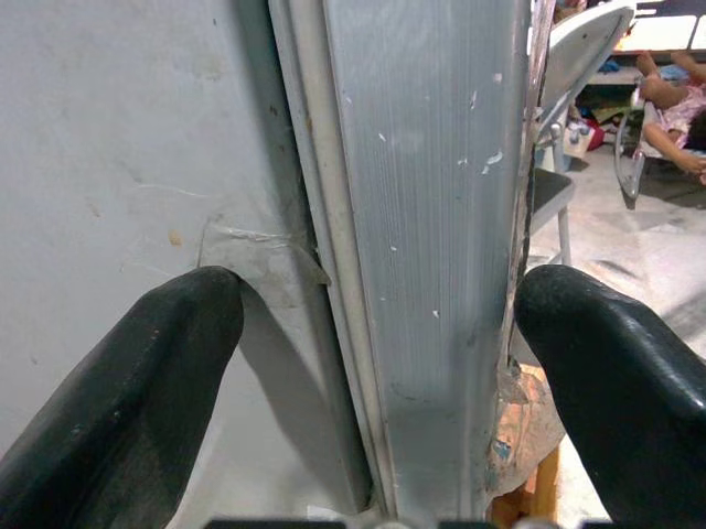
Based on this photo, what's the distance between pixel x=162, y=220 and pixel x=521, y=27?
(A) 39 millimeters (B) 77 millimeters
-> (B) 77 millimeters
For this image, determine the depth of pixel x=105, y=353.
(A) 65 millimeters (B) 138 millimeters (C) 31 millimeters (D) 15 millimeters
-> (A) 65 millimeters
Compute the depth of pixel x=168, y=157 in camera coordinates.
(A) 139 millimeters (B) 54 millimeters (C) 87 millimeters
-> (C) 87 millimeters
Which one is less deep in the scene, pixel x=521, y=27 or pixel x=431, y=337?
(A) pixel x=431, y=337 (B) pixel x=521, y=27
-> (B) pixel x=521, y=27
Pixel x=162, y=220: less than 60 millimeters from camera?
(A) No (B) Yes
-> (A) No
